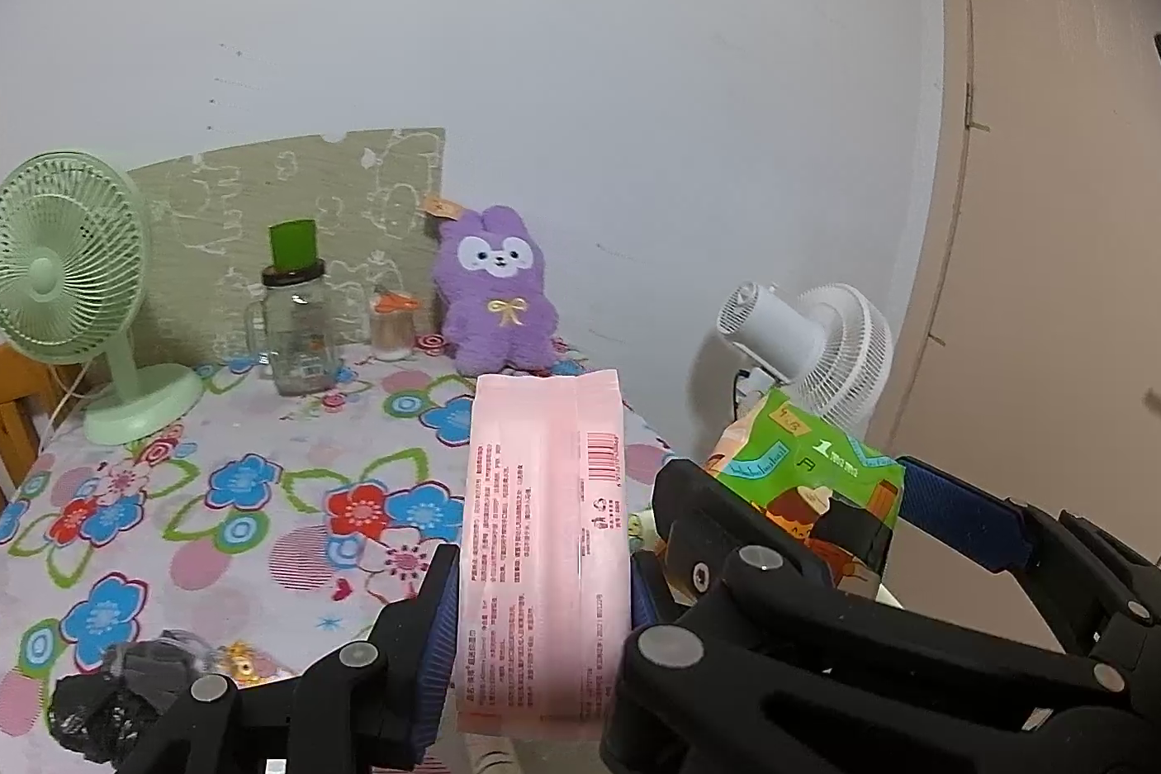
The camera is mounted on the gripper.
Q: To be at the purple plush bunny, must the pink tissue pack go farther from the camera or closer to it?
A: farther
Q: Given the pink tissue pack, is the purple plush bunny down or up from it in the picture?
A: up
Q: If the fingers spread to 15 millimetres, is the pink tissue pack too wide for them? Reply YES or NO.
A: YES
